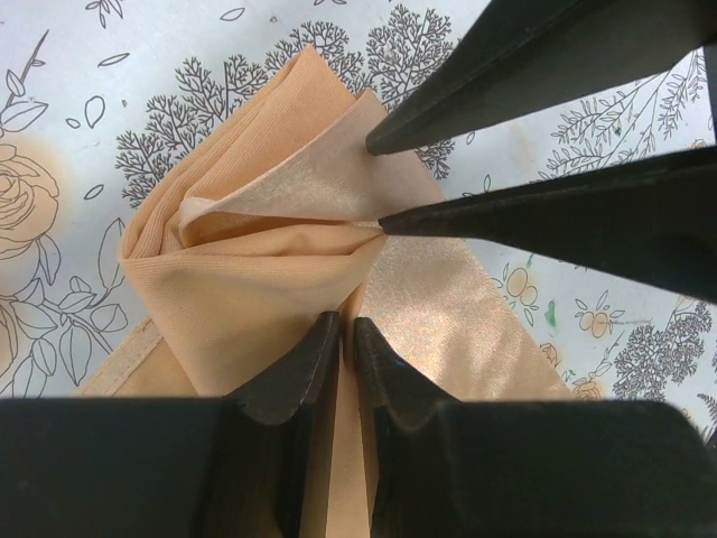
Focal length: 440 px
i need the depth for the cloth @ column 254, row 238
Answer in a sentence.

Along the camera's viewing axis, the cloth is 11.6 cm out.

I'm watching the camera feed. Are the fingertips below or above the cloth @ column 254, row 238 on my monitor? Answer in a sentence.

In the photo, the fingertips are below the cloth @ column 254, row 238.

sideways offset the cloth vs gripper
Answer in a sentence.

The TCP must translate sideways to align with the cloth, by 2.4 cm to the left.

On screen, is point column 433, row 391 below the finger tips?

Yes.

